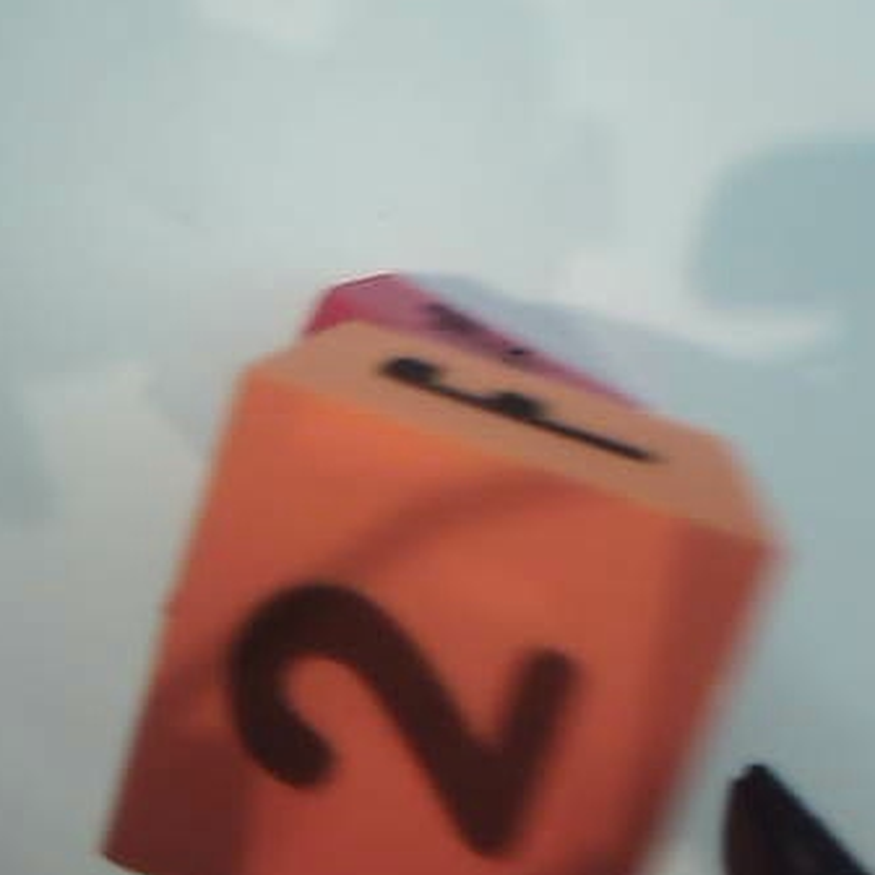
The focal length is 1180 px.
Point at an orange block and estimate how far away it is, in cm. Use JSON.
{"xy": [470, 579], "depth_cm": 10.4}
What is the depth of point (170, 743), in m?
0.110
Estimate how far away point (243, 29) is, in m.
0.201
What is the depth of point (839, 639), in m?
0.198
